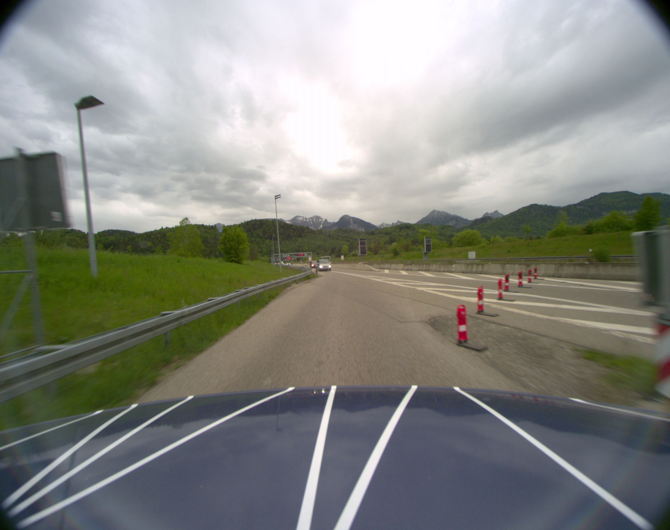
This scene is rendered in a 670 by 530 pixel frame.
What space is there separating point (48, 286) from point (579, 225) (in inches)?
2797

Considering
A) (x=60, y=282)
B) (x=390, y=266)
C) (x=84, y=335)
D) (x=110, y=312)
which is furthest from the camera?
(x=390, y=266)

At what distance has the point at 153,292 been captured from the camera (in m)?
8.13

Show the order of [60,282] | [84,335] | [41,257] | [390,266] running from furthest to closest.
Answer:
[390,266], [41,257], [60,282], [84,335]

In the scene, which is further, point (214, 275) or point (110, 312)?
point (214, 275)

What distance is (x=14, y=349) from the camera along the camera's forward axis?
372 centimetres

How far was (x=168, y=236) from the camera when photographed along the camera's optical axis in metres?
40.7

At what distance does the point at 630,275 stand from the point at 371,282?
12839 millimetres

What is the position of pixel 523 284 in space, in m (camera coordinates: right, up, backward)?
(9.88, -1.04, -12.52)

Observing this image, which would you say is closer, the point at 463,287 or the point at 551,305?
the point at 551,305

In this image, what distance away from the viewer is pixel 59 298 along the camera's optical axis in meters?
6.32

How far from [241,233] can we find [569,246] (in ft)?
159

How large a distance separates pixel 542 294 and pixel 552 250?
35084 mm

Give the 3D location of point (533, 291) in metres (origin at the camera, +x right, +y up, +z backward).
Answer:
(8.39, -1.13, -10.11)

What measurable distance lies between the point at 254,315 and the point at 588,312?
964 centimetres

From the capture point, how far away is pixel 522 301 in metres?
8.13

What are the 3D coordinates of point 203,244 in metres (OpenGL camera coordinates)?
(-23.85, 3.66, -43.10)

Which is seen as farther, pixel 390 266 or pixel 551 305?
pixel 390 266

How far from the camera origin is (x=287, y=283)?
14.5 metres

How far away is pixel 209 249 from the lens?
46742mm

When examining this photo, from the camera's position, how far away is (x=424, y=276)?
19.9m

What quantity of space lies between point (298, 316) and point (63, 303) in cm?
600

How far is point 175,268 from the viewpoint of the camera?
15969 millimetres
